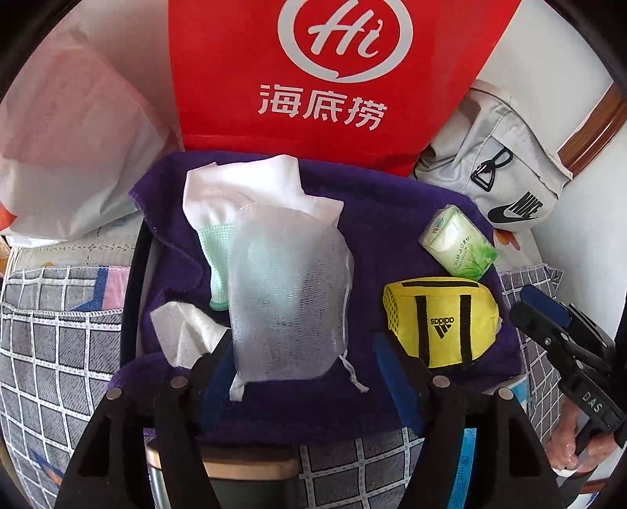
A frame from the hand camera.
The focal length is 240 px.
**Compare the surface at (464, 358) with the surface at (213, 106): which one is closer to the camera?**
the surface at (213, 106)

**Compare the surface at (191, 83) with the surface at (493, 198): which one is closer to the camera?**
the surface at (191, 83)

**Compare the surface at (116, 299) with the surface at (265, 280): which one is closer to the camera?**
the surface at (265, 280)

